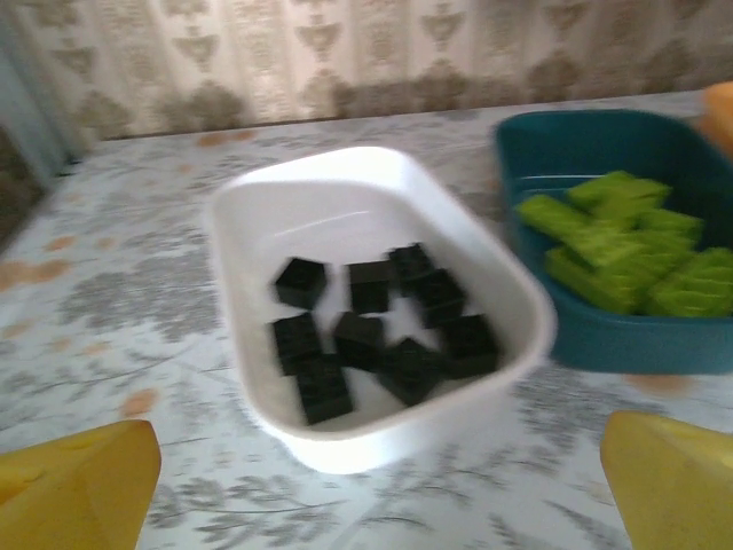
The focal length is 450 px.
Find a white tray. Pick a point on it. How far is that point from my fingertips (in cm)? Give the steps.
Where the fingertips would meet: pixel (378, 439), depth ~ 9.4 cm
White tray: pixel (339, 206), depth ~ 39.1 cm
Ahead = object depth - fingertip depth = 39.1 - 9.4 = 29.7 cm
Right of the fingertips ~ -2.9 cm
Down from the fingertips ~ -9.5 cm
Straight-line distance = sqrt(ahead**2 + right**2 + down**2) = sqrt(29.7**2 + (-2.9)**2 + (-9.5)**2) = 31.3 cm
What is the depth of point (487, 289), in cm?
28.2
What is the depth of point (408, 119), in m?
0.545
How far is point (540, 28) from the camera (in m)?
0.512
